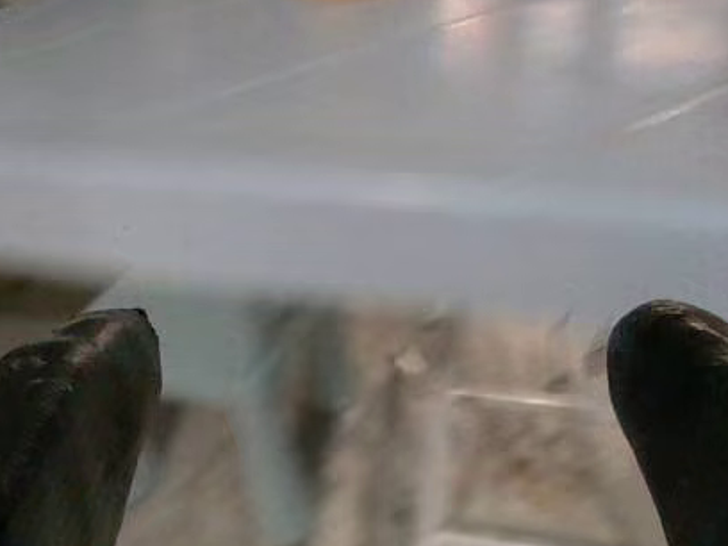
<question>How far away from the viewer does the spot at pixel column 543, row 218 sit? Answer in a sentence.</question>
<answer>The spot at pixel column 543, row 218 sits 191 mm from the camera.</answer>
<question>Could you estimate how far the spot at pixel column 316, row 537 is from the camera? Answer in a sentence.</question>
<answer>The distance from the camera to the spot at pixel column 316, row 537 is 920 mm.</answer>
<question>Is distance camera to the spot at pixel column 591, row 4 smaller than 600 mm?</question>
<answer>Yes.</answer>
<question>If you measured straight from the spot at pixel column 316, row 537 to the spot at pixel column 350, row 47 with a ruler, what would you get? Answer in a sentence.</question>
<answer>A straight line from the spot at pixel column 316, row 537 to the spot at pixel column 350, row 47 would be 749 mm long.</answer>
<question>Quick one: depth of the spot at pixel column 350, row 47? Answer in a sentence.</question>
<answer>The spot at pixel column 350, row 47 appears at a camera distance of 306 mm.</answer>
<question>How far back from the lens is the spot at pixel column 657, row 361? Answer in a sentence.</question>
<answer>Measured from the camera, the spot at pixel column 657, row 361 is 91 mm away.</answer>
